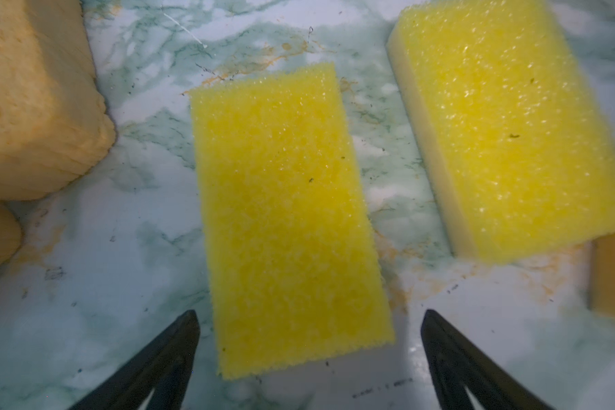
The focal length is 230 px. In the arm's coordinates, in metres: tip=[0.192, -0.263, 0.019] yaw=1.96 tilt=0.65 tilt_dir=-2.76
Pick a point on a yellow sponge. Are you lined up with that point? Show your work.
Yellow sponge: pixel (286, 220)
Going straight down, the gripper lands at: (307, 323)
Error right in the picture ~ -0.008 m
Error up in the picture ~ 0.039 m
Picture right, in the arm's axes = (cos(yaw), sin(yaw)) = (cos(1.96), sin(1.96)) = (-0.379, 0.925)
Picture up, in the arm's axes = (-sin(yaw), cos(yaw)) = (-0.925, -0.379)
Move = error right * picture right + error up * picture up = -0.008 * (-0.379, 0.925) + 0.039 * (-0.925, -0.379) = (-0.033, -0.022) m
Target = tip + move = (0.192, -0.263) + (-0.033, -0.022) = (0.159, -0.285) m
Length of the move = sqrt((-0.033)**2 + (-0.022)**2) = 0.040 m
Lined up (within 0.02 m)? 0.040 >= 0.02, so no
